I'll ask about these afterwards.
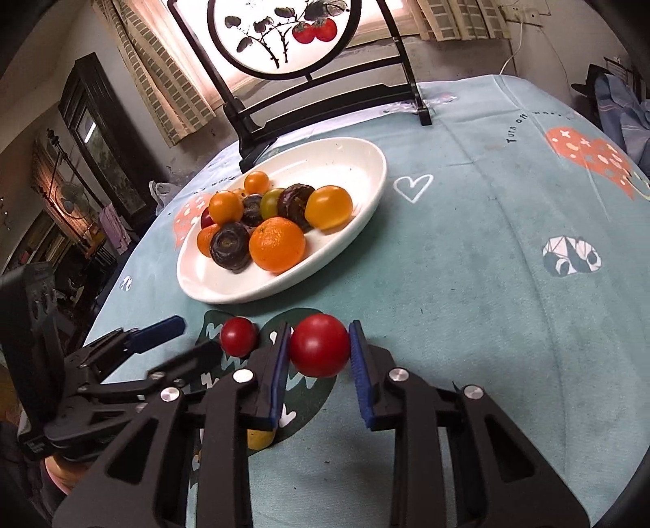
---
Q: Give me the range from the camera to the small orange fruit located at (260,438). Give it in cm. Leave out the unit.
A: 11.7
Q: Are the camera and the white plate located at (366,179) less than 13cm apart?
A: no
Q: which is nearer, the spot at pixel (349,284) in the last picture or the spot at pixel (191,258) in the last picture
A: spot at pixel (349,284) in the last picture
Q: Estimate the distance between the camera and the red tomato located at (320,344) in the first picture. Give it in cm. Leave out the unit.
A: 10.6
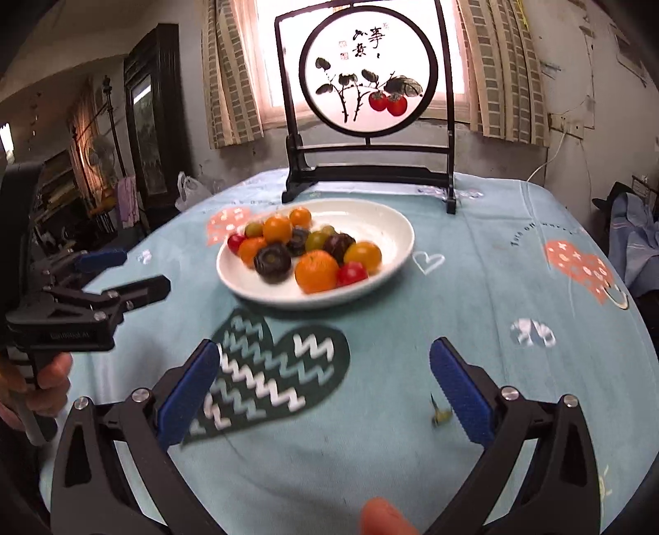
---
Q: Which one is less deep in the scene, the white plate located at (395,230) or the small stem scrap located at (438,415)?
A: small stem scrap
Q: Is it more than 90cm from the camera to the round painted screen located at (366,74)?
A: no
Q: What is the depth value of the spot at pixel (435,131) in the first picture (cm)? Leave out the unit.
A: 28.2
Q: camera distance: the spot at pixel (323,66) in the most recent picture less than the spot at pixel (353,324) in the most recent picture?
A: no
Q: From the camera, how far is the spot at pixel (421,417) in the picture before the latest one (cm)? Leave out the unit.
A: 5.7
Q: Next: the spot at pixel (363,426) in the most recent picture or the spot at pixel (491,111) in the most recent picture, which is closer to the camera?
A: spot at pixel (363,426) in the most recent picture
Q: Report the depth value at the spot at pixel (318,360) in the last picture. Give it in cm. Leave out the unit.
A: 20.6
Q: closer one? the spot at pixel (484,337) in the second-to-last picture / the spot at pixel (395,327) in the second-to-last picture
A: spot at pixel (484,337) in the second-to-last picture
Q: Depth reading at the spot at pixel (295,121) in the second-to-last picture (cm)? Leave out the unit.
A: 42.5
